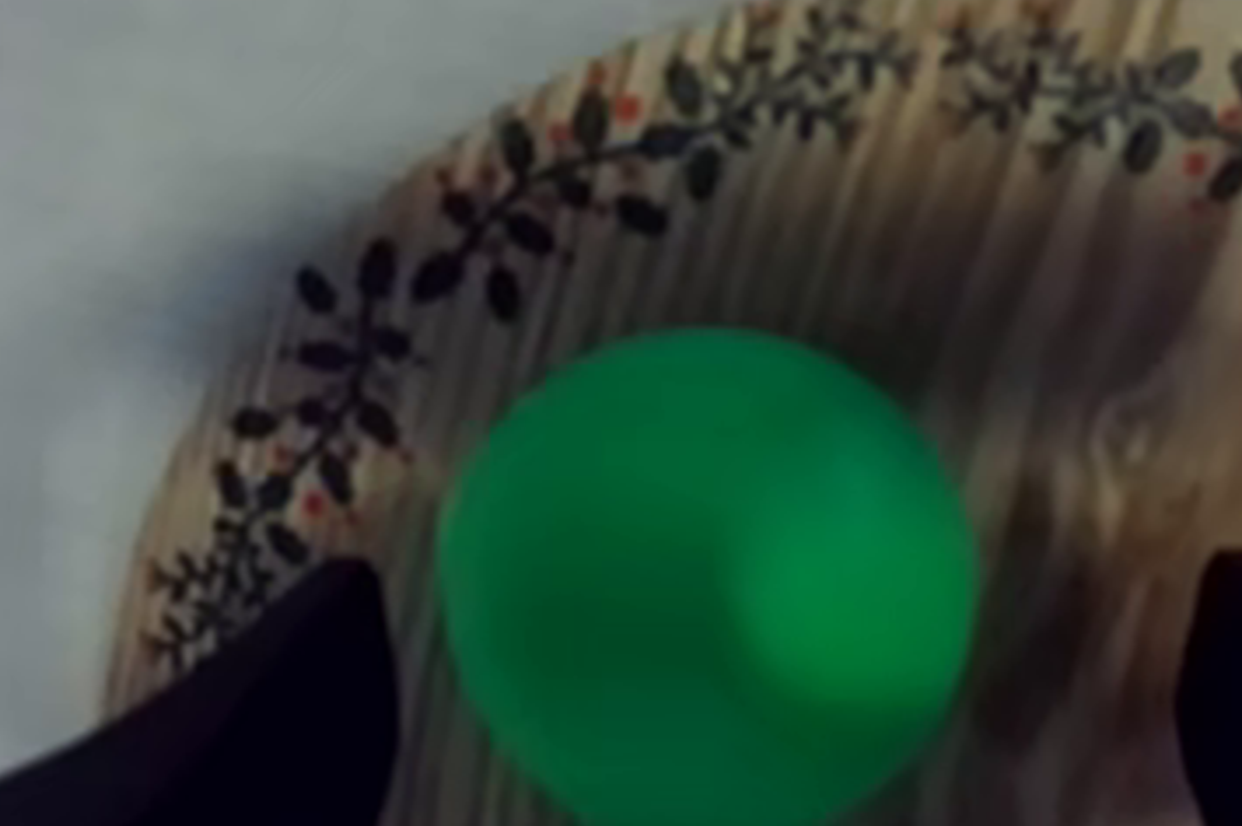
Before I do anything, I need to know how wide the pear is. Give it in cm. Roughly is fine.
7
